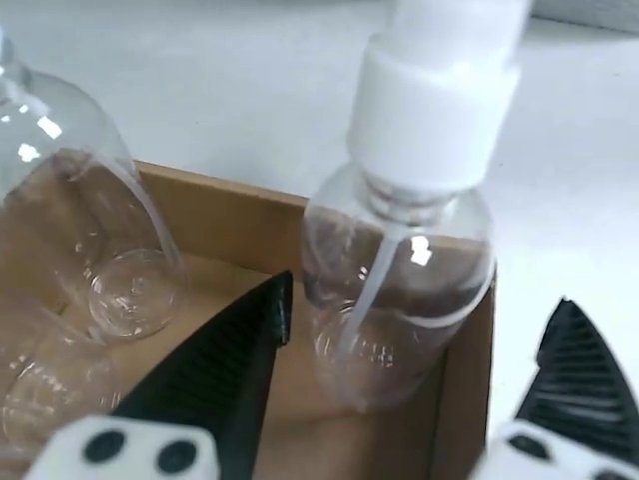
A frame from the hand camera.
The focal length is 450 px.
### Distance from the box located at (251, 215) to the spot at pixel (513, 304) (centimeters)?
About 11.4 centimeters apart.

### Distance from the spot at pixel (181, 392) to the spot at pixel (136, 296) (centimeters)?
About 10.6 centimeters apart.

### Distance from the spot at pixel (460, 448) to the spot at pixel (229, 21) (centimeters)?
About 29.0 centimeters apart.

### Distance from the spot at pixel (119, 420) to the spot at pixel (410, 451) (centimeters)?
About 10.9 centimeters apart.

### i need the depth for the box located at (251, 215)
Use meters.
I'd estimate 0.159 meters.

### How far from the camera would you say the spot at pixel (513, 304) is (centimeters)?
Approximately 18.9 centimeters.

